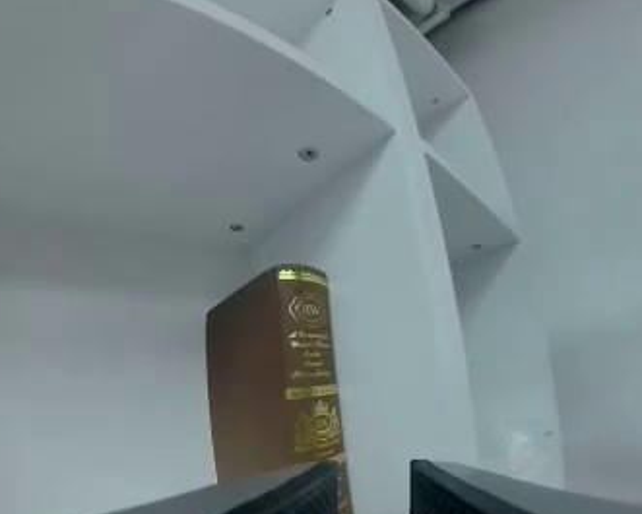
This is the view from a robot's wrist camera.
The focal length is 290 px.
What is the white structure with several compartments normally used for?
It is normally used for storing or displaying items.
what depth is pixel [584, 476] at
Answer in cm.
Somewhere near 37.1 cm.
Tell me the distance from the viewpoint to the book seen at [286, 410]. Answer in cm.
It's 16.3 cm away.
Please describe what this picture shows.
The picture shows a brown book with gold decoration standing upright in a white shelving unit with curved edges, viewed from below, with dark gripper fingers at the bottom of the frame.
